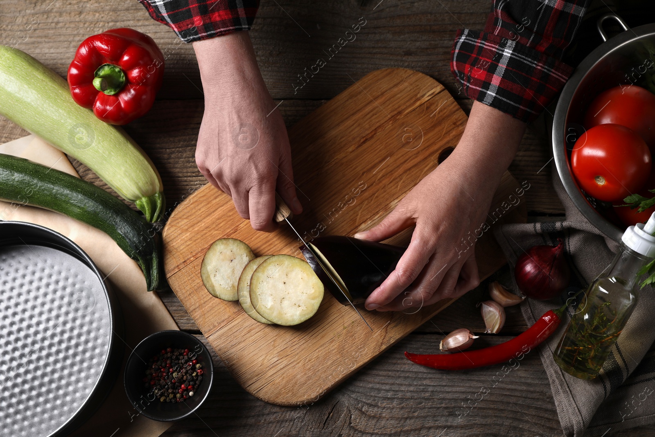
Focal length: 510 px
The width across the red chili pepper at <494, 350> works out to 1.5 cm.
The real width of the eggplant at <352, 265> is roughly 7.7 cm.
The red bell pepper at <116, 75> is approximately 8.8 cm in width.
